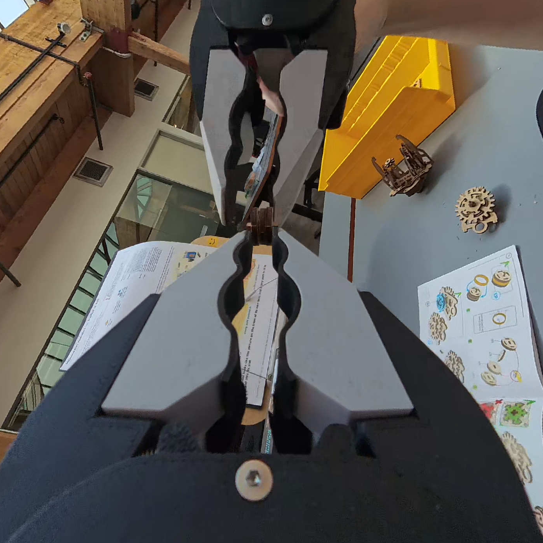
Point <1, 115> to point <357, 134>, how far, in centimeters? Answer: Around 401.9 cm, point to point.
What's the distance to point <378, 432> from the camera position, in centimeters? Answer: Close to 6.2 cm.
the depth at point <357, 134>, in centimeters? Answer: It's about 78.3 cm away.
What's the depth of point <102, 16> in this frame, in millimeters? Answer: Maybe 3962 mm.
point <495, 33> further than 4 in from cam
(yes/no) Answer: Yes.
